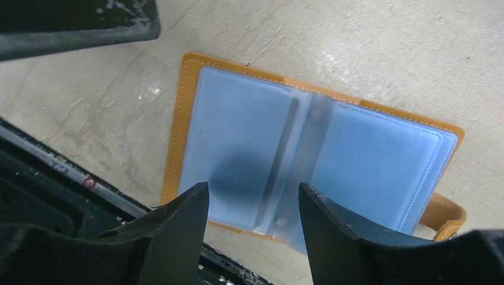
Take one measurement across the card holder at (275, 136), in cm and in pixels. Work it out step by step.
Actual size ≈ 14.6 cm
Edge pixels: (172, 130), (427, 202)
Size in pixels = √((427 − 172)² + (202 − 130)²) = 265 px
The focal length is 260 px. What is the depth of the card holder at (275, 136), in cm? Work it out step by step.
Depth = focal length × actual size ÷ size in pixels = 260 × 14.6 ÷ 265 = 14.3 cm
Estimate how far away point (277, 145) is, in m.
0.149
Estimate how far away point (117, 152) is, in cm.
17.1
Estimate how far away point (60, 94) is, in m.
0.163
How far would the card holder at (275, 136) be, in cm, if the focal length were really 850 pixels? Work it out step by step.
Depth = focal length × actual size ÷ size in pixels = 850 × 14.6 ÷ 265 = 46.8 cm
